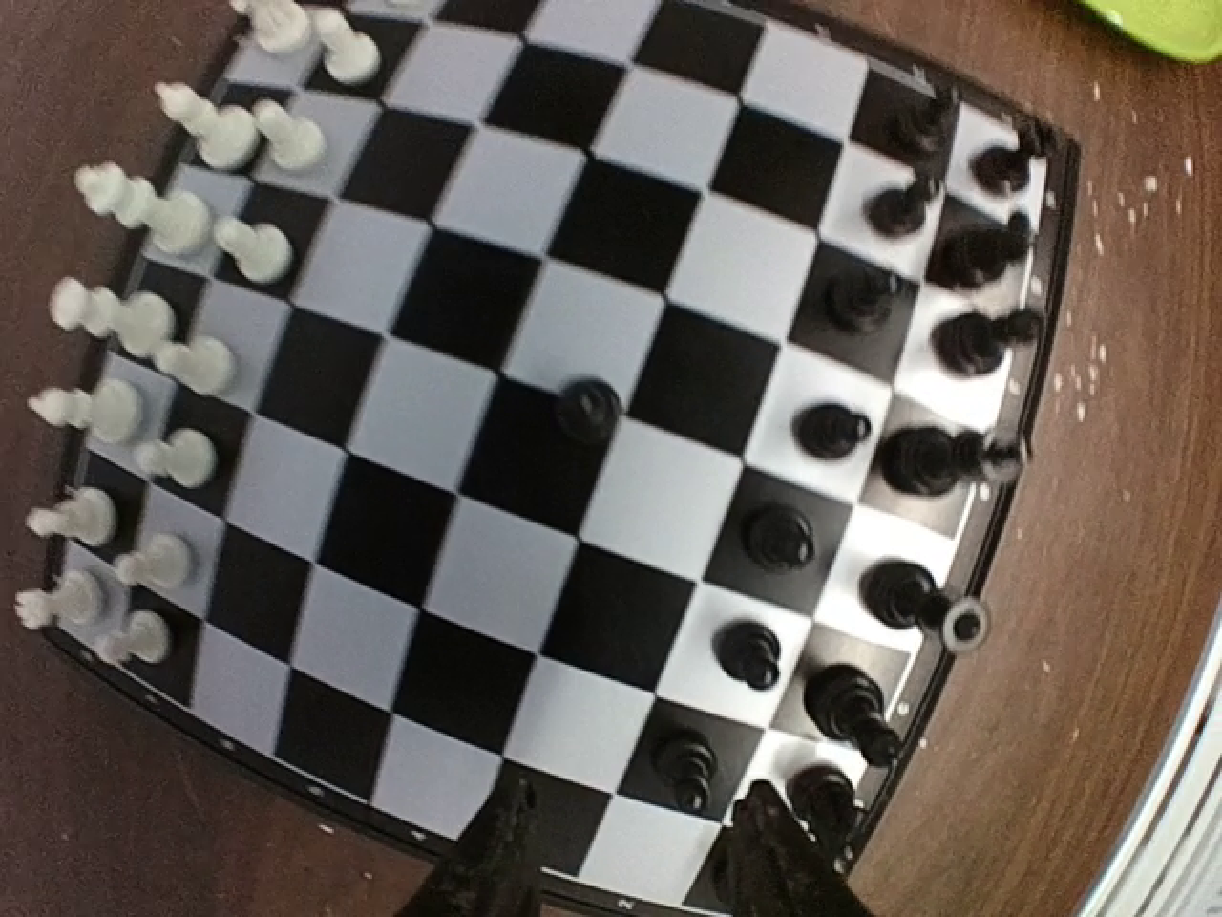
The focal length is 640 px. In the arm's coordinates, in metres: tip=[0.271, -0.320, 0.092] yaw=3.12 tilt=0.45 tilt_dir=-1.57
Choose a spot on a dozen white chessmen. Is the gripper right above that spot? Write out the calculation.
Dozen white chessmen: pixel (226, 132)
Spot straight below the gripper: (637, 691)
Gap right in the picture ~ -0.120 m
Gap up in the picture ~ 0.154 m
Picture right, in the arm's axes = (cos(yaw), sin(yaw)) = (cos(3.12), sin(3.12)) = (-1.000, 0.022)
Picture up, in the arm's axes = (-sin(yaw), cos(yaw)) = (-0.022, -1.000)
Move = gap right * picture right + gap up * picture up = -0.120 * (-1.000, 0.022) + 0.154 * (-0.022, -1.000) = (0.117, -0.157) m
New position = tip + move = (0.271, -0.320) + (0.117, -0.157) = (0.388, -0.477) m
Length of the move = sqrt(0.117**2 + (-0.157)**2) = 0.196 m
Lined up (within 0.02 m)? 0.196 >= 0.02, so no
